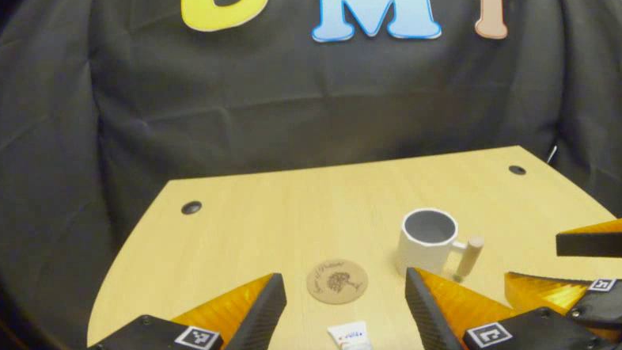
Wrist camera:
Looking through the camera, point (290,168) is about 0.816 meters away.
Of point (251,170) and the desktop near (250,218), the camera is closer to the desktop near (250,218).
Seen from the camera, point (505,111) lies at a depth of 0.667 meters.
Point (554,138) lies at roughly 0.682 meters from the camera.
Between the desktop near (250,218) and point (251,170), the distance is 0.336 meters.
The real-world distance between point (505,111) and point (290,168) is approximately 0.802 meters.
Straight-line distance, point (386,163) to point (184,266): 0.567 meters.
